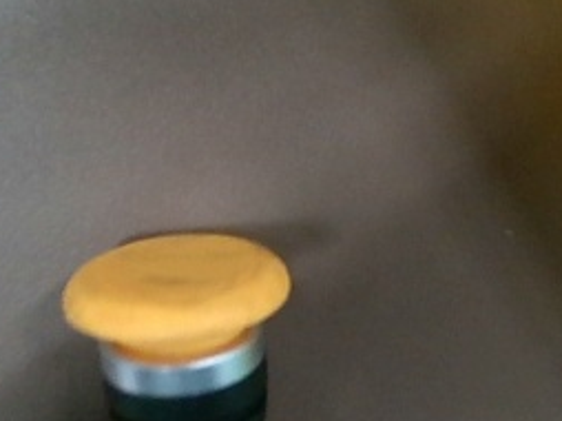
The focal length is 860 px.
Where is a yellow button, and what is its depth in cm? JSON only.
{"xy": [180, 298], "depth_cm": 14.2}
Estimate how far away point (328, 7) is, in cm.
15.4
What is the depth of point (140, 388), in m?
0.145
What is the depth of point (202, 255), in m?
0.151
